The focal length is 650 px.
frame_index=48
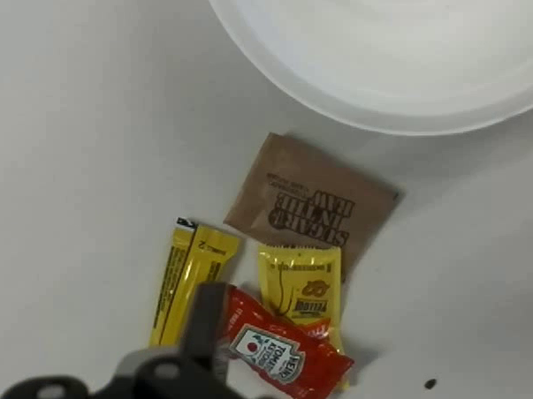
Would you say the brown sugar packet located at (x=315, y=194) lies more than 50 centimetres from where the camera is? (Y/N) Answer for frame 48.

N

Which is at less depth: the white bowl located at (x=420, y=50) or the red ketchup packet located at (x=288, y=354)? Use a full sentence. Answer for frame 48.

Of the white bowl located at (x=420, y=50) and the red ketchup packet located at (x=288, y=354), nearest the camera position is the white bowl.

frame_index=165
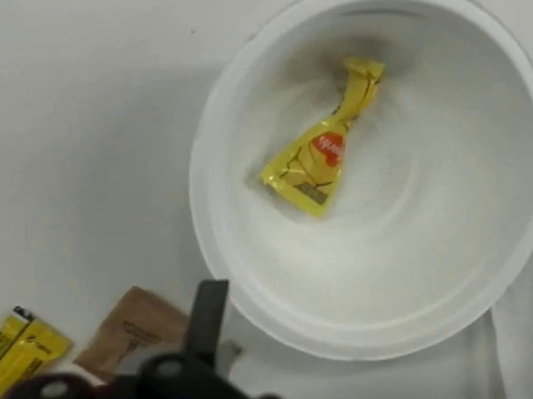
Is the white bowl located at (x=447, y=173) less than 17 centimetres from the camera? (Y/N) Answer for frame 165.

N

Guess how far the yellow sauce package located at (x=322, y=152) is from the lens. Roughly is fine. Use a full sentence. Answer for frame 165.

The yellow sauce package located at (x=322, y=152) lies at roughly 30 centimetres from the camera.

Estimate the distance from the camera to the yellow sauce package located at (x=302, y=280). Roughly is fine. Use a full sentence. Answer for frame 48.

The yellow sauce package located at (x=302, y=280) is at a depth of 30 centimetres.

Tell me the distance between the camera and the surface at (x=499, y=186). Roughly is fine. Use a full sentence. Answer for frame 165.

The surface at (x=499, y=186) lies at roughly 29 centimetres from the camera.

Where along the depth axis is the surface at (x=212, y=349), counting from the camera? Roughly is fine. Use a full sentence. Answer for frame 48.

Seen from the camera, the surface at (x=212, y=349) lies at a depth of 13 centimetres.

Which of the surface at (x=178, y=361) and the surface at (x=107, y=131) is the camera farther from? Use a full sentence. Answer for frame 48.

Of the surface at (x=178, y=361) and the surface at (x=107, y=131), the one farther from the camera is the surface at (x=107, y=131).

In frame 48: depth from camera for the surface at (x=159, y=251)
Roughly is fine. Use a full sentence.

The camera sees the surface at (x=159, y=251) at a depth of 30 centimetres.

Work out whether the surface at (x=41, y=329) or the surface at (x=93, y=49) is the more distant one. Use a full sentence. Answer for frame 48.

Comparing the surface at (x=41, y=329) with the surface at (x=93, y=49), the object at greater depth is the surface at (x=41, y=329).

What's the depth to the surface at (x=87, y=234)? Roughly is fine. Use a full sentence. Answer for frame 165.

The surface at (x=87, y=234) lies at roughly 29 centimetres from the camera.

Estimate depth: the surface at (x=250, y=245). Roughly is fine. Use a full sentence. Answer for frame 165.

From where the picture was taken, the surface at (x=250, y=245) is about 29 centimetres away.

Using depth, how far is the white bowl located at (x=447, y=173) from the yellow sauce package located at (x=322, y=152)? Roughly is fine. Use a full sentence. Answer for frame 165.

A string stretched from the white bowl located at (x=447, y=173) to the yellow sauce package located at (x=322, y=152) would measure 6 centimetres.

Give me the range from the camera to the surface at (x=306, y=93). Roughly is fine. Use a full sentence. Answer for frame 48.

Along the camera's viewing axis, the surface at (x=306, y=93) is 22 centimetres out.

